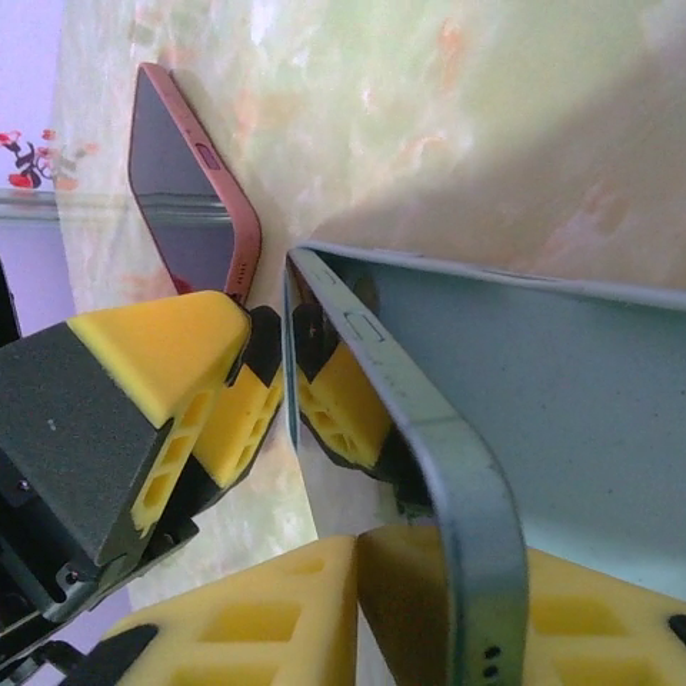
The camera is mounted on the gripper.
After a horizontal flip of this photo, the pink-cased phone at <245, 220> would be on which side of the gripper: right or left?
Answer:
Right
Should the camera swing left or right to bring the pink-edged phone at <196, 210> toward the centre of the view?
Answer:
Left
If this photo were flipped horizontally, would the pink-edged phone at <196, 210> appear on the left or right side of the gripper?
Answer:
Right
